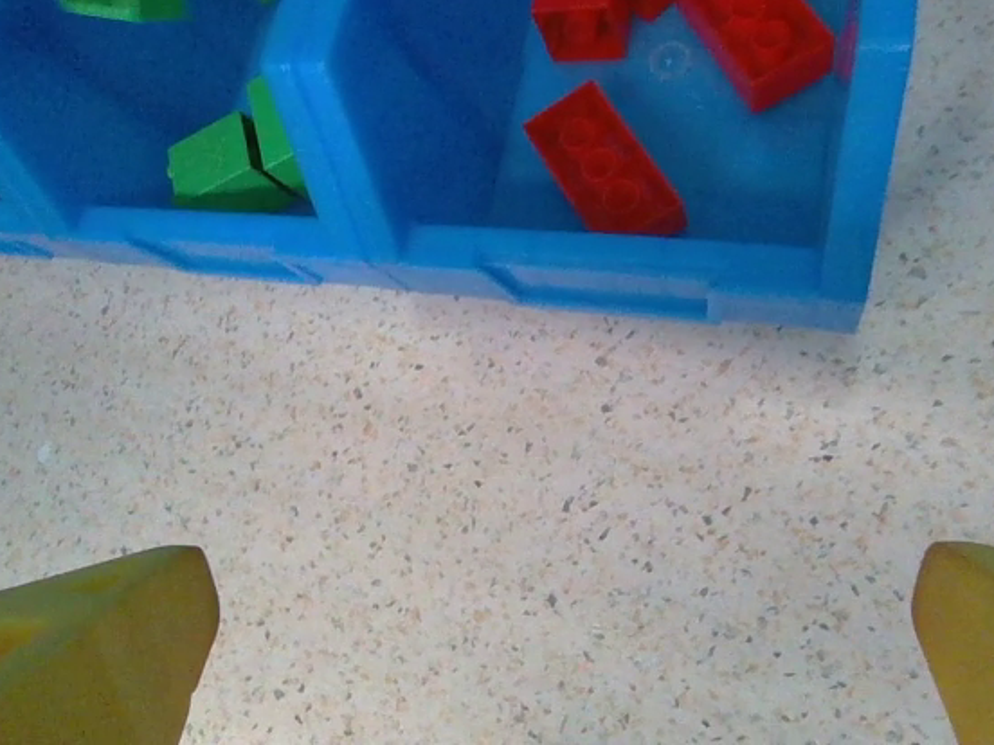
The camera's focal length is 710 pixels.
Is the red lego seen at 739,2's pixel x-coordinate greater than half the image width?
yes

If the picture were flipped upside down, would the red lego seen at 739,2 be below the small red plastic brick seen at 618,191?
yes

